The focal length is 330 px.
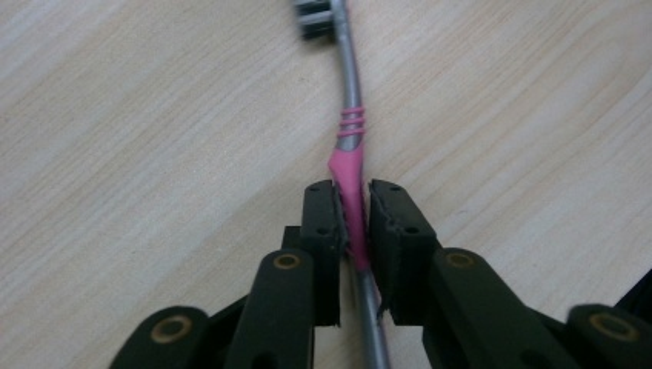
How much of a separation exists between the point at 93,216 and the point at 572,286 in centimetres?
16.6

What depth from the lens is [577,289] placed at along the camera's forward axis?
11.4 centimetres

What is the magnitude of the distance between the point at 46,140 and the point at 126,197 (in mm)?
34

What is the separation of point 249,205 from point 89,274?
5.8 centimetres

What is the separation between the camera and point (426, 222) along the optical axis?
0.07 m

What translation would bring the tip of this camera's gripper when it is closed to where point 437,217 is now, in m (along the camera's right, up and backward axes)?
(0.029, -0.004, -0.001)

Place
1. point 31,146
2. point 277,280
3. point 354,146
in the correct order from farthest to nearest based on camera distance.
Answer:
point 31,146
point 354,146
point 277,280

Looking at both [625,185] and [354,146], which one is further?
[625,185]

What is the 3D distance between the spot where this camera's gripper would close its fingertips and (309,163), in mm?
21

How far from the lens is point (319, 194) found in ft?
0.29

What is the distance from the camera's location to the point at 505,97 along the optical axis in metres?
0.12

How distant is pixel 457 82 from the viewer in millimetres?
117

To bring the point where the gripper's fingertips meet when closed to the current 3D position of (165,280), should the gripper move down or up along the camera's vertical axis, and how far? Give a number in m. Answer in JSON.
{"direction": "down", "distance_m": 0.025}

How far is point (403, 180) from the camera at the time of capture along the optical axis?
0.377ft

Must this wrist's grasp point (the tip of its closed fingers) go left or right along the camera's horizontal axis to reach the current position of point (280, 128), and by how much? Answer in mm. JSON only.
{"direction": "left", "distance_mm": 25}

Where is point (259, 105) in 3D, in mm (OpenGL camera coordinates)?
(-23, 27, -115)

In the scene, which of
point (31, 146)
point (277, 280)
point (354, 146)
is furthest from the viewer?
point (31, 146)

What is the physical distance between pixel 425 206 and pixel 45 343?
0.441 ft

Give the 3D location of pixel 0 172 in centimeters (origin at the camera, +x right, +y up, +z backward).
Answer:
(-11.0, 0.4, -11.2)

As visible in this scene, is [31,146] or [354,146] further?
[31,146]

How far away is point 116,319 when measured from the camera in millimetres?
110

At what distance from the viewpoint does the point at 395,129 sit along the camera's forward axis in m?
0.12

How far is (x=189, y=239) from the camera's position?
0.368 ft

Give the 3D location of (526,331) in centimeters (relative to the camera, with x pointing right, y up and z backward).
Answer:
(3.1, -2.2, -5.1)

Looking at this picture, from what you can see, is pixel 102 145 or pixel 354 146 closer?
pixel 354 146

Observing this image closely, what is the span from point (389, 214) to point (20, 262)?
0.12 m
